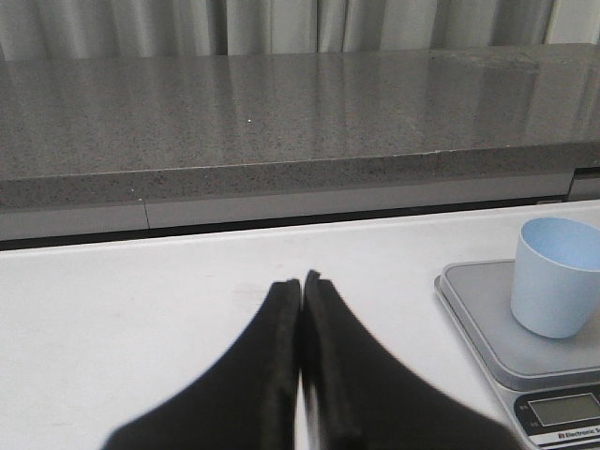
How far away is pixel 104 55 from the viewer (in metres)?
1.076

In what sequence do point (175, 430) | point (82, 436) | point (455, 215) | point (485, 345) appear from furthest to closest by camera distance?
point (455, 215) > point (485, 345) > point (82, 436) > point (175, 430)

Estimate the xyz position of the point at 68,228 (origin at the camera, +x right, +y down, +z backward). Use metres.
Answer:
(-0.287, 0.030, -0.573)

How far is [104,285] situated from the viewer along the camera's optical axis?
0.509m

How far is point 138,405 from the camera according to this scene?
1.241 ft

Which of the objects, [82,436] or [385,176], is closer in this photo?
[82,436]

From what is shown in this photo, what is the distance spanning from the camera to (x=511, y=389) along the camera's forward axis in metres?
0.367

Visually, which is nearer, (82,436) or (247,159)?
(82,436)

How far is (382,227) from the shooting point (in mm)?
608

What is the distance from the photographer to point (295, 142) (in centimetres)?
61.7

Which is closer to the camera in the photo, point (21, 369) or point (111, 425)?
point (111, 425)

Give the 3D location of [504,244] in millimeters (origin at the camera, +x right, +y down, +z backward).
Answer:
(253, 50, -574)

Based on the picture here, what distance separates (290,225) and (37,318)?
1.000ft

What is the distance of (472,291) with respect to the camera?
0.444 meters

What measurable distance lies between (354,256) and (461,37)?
0.889 m

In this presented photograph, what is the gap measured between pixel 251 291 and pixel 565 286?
0.971 feet

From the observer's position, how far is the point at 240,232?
0.596 metres

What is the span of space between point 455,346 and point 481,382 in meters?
0.041

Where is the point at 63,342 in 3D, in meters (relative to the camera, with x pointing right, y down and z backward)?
(-0.224, 0.130, -0.437)

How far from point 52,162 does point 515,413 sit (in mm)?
552

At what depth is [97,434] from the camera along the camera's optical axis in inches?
14.03

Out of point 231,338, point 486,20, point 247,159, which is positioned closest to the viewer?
point 231,338

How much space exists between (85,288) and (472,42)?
1.093 meters
